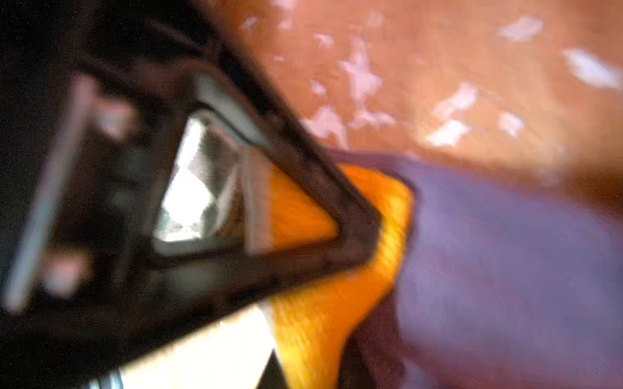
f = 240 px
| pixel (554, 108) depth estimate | 0.064 m |
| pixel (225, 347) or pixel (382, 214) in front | Pixel (382, 214) |
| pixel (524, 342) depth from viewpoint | 0.072 m |
